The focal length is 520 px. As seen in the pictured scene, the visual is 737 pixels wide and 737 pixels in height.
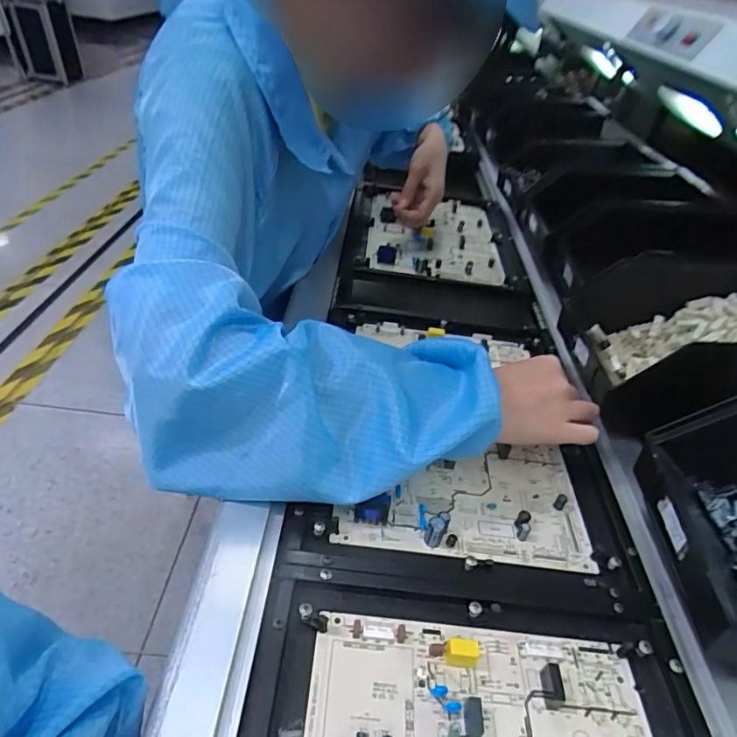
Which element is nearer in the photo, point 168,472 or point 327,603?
point 327,603

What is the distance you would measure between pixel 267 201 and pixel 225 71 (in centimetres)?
11.9

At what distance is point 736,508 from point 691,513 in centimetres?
3.4

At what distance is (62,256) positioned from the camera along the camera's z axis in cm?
207.4

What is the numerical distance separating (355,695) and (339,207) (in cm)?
48.2

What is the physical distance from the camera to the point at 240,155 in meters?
0.44

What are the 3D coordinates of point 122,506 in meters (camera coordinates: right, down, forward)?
(-0.579, 0.325, 1.215)

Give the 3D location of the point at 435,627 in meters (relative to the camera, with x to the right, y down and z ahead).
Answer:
(0.044, 0.168, 0.335)

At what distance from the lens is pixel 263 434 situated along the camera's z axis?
14.19 inches

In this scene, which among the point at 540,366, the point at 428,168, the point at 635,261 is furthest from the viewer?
the point at 428,168

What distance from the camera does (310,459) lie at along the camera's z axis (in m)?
0.36

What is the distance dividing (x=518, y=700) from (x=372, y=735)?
0.297ft

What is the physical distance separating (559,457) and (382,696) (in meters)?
0.26

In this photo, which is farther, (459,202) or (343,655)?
(459,202)

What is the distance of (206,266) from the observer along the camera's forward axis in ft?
1.24

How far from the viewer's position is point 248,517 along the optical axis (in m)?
0.38

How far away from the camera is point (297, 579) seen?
34.2cm

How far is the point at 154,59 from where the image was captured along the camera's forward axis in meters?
0.42

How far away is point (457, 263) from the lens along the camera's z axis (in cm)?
73.4

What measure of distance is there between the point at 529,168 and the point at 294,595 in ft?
2.62

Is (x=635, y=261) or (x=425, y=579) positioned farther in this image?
(x=635, y=261)

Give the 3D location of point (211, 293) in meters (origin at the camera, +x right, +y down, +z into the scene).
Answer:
(-0.112, -0.053, 0.366)

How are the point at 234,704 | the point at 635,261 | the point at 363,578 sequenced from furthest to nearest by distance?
the point at 635,261, the point at 363,578, the point at 234,704
